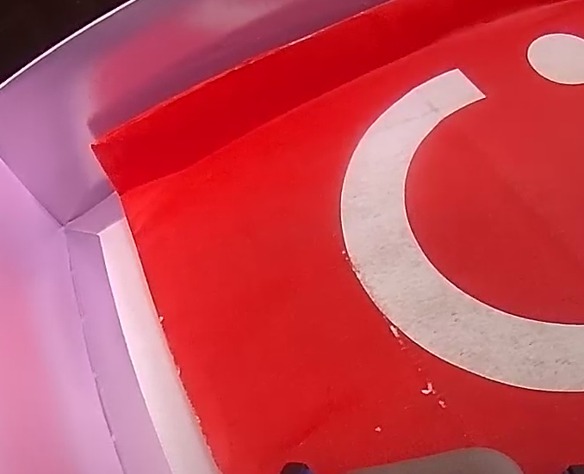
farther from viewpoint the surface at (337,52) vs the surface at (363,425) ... The surface at (337,52)
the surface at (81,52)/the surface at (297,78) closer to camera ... The surface at (81,52)
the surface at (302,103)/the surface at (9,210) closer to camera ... The surface at (9,210)
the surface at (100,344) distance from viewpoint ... 164 mm
